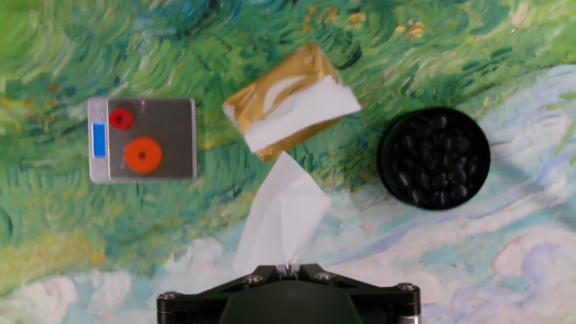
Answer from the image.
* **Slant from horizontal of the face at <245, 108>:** 26°
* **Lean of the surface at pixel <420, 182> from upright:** 84°
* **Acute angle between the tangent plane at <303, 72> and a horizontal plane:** 28°
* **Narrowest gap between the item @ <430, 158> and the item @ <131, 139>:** 23 centimeters
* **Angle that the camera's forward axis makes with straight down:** 5°
